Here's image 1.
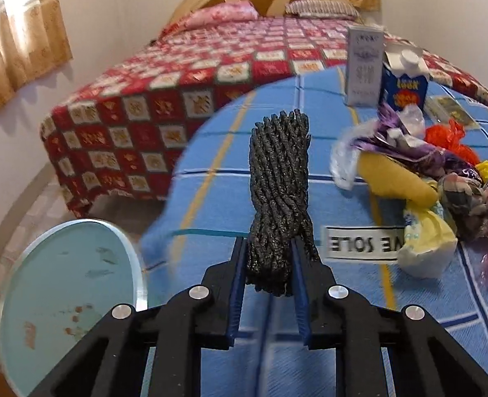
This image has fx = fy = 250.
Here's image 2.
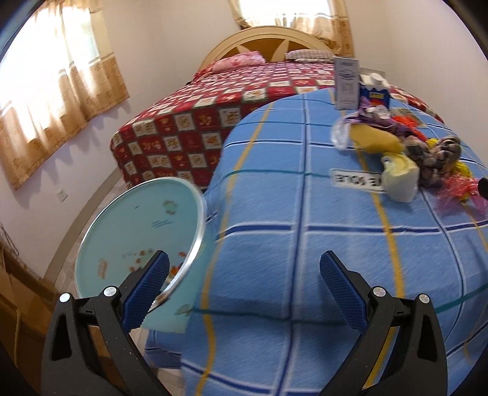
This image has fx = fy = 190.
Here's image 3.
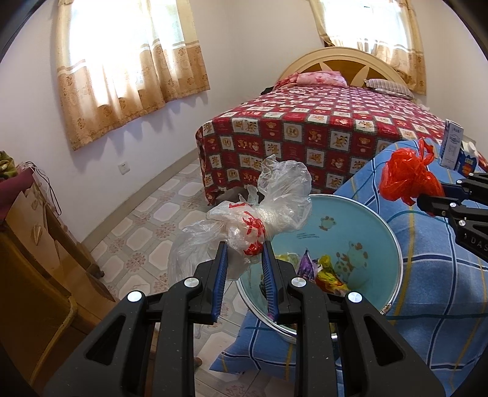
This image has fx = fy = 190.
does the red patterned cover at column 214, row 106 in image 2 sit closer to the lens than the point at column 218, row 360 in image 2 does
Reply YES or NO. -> NO
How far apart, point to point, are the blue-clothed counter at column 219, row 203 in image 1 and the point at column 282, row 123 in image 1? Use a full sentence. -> The blue-clothed counter at column 219, row 203 in image 1 and the point at column 282, row 123 in image 1 are 3.6 in apart.
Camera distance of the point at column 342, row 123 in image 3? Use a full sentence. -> The photo places the point at column 342, row 123 in image 3 at a depth of 23.9 in.
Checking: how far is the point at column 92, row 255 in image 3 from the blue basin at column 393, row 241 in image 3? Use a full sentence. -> In the real scene, the point at column 92, row 255 in image 3 and the blue basin at column 393, row 241 in image 3 are separated by 65.9 in, point to point.
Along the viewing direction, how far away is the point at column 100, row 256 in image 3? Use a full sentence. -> The point at column 100, row 256 in image 3 has a depth from the camera of 41.2 in.
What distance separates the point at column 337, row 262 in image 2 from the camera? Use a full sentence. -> The z-distance from the camera to the point at column 337, row 262 in image 2 is 3.6 in.
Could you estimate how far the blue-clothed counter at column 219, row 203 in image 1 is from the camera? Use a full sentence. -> From the lens, the blue-clothed counter at column 219, row 203 in image 1 is about 8.9 in away.
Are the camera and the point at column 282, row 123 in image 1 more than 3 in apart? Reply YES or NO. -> YES
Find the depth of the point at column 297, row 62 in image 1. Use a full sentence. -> The camera depth at the point at column 297, row 62 in image 1 is 23.1 in.
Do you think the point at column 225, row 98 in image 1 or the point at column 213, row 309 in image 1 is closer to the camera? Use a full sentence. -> In the depth comparison of the point at column 225, row 98 in image 1 and the point at column 213, row 309 in image 1, the closer one is the point at column 213, row 309 in image 1.
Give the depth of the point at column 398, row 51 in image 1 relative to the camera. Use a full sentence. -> From where the picture was taken, the point at column 398, row 51 in image 1 is about 11.2 in away.
